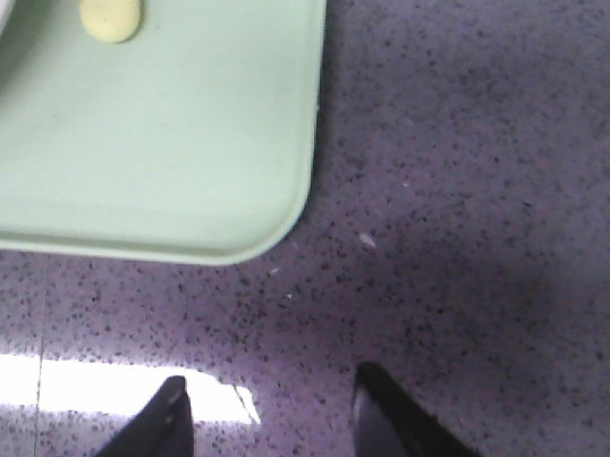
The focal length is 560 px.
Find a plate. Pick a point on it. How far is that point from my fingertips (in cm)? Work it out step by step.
Where the fingertips would meet: at (281, 412), depth ≈ 11.7 cm
Plate: at (161, 146), depth ≈ 21.6 cm
Ahead = object depth - fingertip depth = 21.6 - 11.7 = 9.9 cm
Right of the fingertips ≈ -4.4 cm
Down from the fingertips ≈ -7.5 cm
Straight-line distance = sqrt(ahead^2 + right^2 + down^2) = sqrt(9.9^2 + (-4.4)^2 + (-7.5)^2) = 13.2 cm
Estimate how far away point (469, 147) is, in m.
0.217
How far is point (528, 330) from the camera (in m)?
0.216
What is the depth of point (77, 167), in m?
0.216
